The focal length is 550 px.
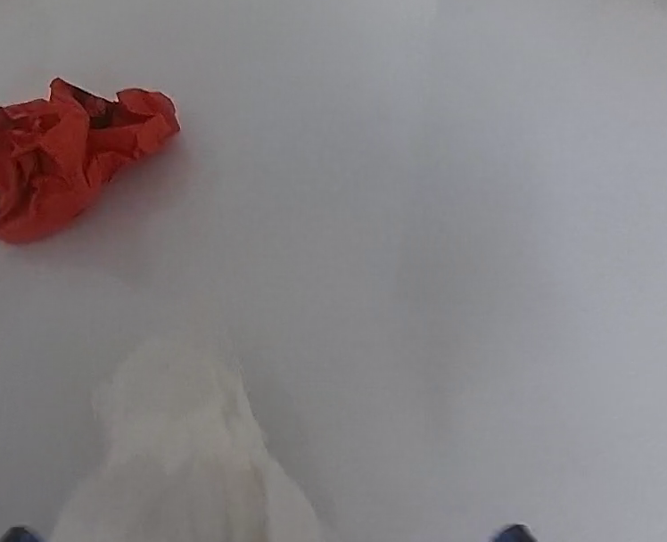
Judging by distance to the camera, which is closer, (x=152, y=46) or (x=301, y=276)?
(x=301, y=276)

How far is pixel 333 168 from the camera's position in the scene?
0.192m

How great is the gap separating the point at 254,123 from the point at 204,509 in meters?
0.139

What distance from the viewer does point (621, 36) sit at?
25.2cm

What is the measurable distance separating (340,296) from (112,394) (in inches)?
2.88

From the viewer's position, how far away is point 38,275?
0.170m

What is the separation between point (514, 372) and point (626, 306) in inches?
2.00

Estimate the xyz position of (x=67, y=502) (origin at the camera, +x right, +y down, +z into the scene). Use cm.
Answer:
(-7.4, 6.3, 13.1)

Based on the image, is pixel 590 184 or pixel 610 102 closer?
pixel 590 184

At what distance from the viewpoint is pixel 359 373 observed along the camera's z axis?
6.00 inches

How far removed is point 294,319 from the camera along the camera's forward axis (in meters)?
0.161

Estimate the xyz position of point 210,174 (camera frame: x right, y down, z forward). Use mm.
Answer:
(-42, -35, 191)

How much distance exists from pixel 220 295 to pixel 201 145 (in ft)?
0.216

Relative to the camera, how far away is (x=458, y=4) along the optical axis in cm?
25.4

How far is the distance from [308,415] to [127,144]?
10.6 cm

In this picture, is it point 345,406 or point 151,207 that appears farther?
point 151,207

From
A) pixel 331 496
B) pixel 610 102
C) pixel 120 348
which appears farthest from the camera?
pixel 610 102

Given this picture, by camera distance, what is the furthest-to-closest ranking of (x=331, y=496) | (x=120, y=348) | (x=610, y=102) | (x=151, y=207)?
(x=610, y=102) → (x=151, y=207) → (x=120, y=348) → (x=331, y=496)

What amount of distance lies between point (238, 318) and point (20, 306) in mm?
76

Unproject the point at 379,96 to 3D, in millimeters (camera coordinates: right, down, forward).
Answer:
(19, -70, 212)

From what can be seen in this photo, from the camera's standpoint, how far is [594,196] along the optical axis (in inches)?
7.46

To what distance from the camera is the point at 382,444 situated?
0.142 metres

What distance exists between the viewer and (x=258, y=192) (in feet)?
0.610
